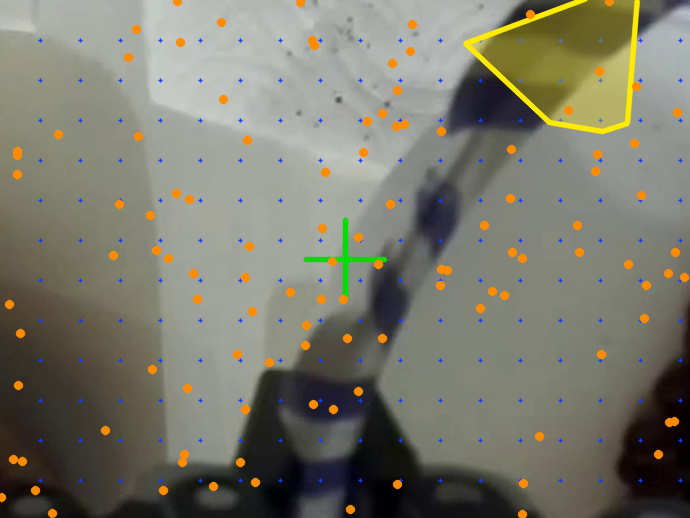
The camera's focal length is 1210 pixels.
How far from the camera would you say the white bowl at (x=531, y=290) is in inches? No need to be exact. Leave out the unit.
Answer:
12
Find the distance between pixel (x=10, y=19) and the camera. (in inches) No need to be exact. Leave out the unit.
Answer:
14
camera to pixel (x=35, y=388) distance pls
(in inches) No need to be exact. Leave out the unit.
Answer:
17
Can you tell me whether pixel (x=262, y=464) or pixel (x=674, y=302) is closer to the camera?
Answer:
pixel (x=262, y=464)
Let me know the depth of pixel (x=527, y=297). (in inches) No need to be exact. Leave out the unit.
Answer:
13
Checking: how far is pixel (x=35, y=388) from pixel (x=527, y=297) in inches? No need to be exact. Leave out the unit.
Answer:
7
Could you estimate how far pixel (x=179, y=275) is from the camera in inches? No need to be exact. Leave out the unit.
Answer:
15
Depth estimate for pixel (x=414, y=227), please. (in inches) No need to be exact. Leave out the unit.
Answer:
6
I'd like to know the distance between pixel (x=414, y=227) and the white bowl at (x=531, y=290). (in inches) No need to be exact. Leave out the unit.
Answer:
7
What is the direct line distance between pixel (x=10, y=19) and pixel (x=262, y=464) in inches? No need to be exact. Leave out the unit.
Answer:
10
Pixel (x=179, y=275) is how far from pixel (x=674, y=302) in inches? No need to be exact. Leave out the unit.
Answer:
6
